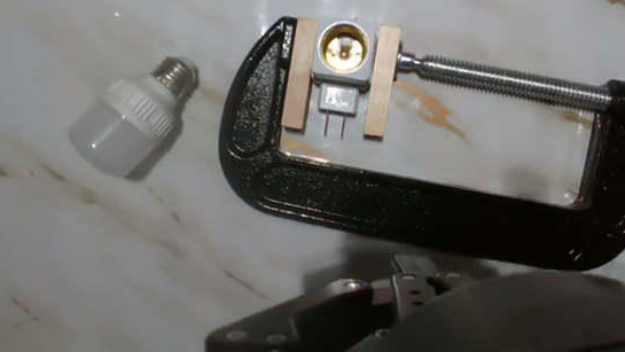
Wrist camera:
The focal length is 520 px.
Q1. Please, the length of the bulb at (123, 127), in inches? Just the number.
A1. 3.8

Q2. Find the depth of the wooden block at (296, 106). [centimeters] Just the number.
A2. 35.6

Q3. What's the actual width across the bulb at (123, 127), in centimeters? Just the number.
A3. 4.6

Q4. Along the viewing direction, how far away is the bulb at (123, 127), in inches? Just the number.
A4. 13.1

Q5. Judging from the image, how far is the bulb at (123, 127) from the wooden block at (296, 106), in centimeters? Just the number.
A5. 11.3

